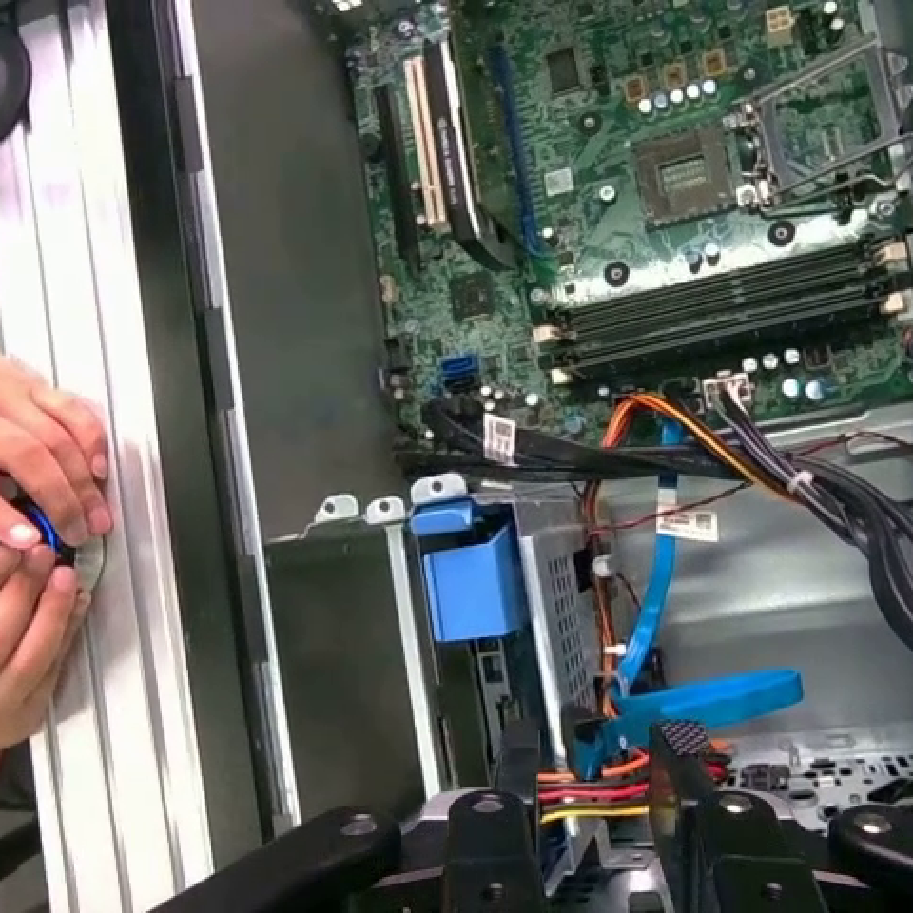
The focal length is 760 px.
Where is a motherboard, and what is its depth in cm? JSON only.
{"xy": [632, 194], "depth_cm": 35.2}
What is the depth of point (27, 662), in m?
0.404
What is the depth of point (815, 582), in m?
0.342
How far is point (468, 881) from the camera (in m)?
0.091
